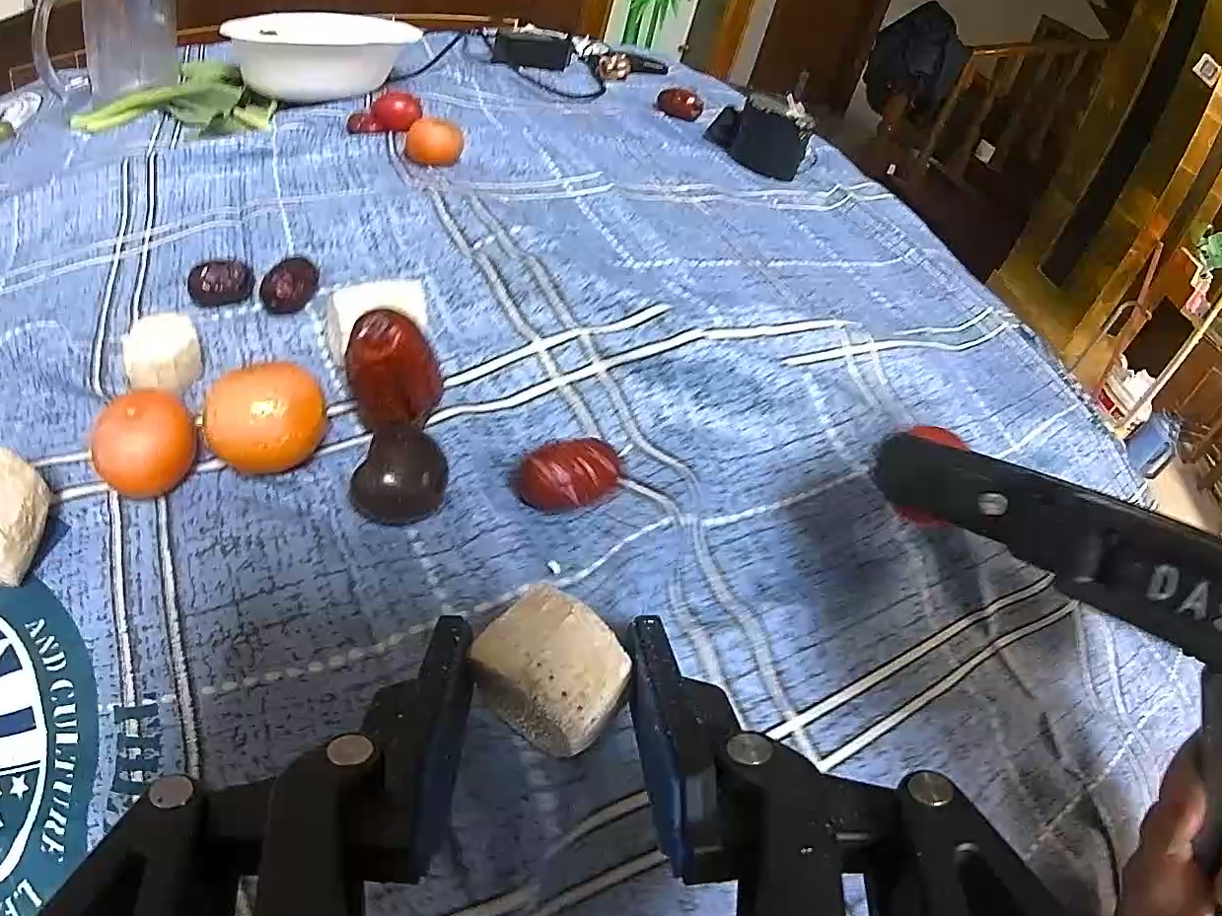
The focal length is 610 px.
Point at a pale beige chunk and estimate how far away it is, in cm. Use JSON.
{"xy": [552, 669], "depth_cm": 10.1}
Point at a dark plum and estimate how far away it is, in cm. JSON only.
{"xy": [399, 474], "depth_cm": 15.5}
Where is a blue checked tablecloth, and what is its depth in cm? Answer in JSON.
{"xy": [750, 284], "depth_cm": 28.6}
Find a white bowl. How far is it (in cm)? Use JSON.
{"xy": [320, 52], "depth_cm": 30.6}
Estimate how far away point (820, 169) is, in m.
0.415
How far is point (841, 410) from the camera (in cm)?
21.0
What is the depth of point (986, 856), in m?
0.048
